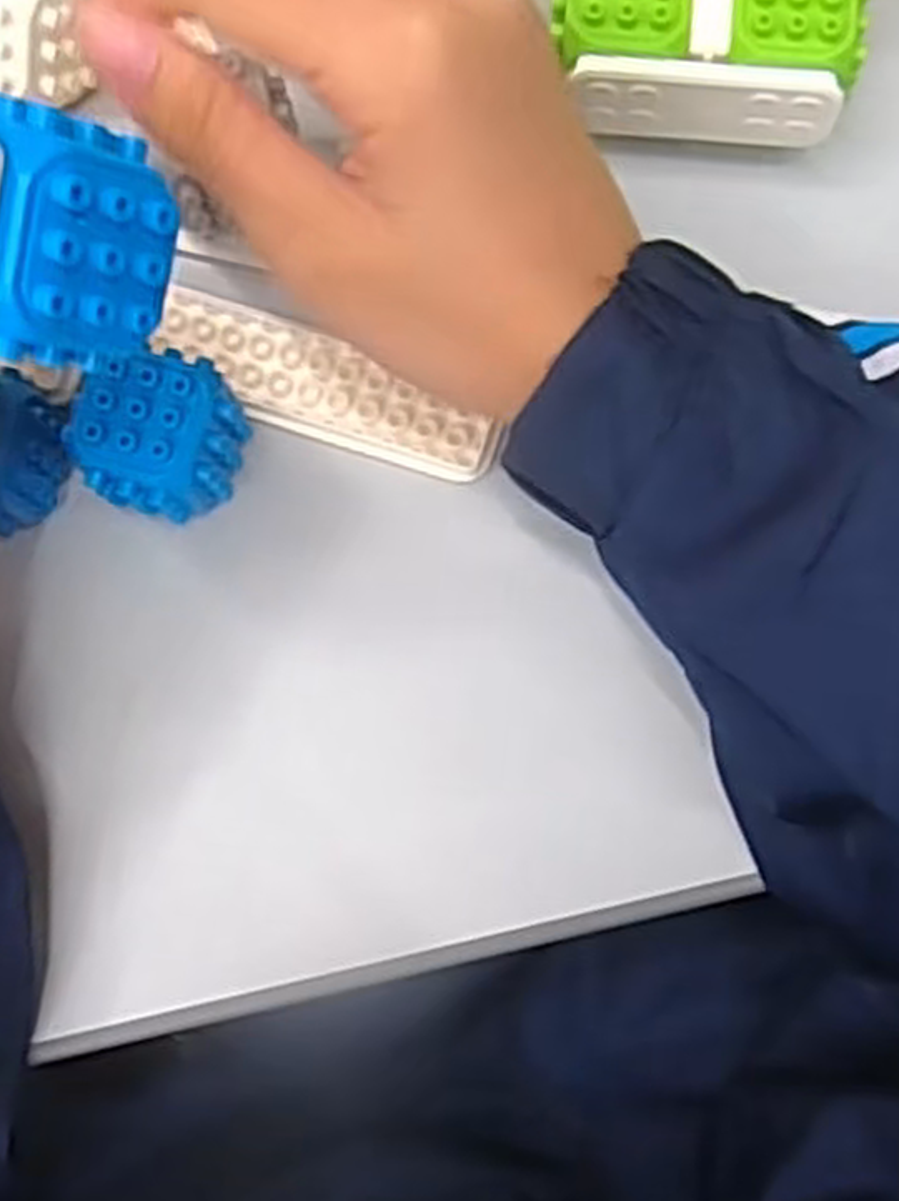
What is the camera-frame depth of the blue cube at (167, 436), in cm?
29.9
